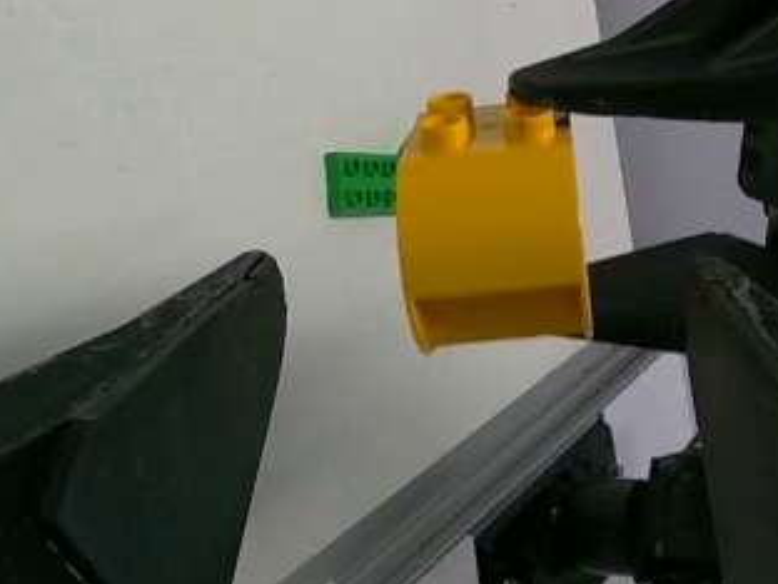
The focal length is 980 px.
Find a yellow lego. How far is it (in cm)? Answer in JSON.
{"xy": [489, 188], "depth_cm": 17.1}
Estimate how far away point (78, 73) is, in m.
0.38
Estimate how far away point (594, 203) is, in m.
0.81
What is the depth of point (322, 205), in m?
0.50
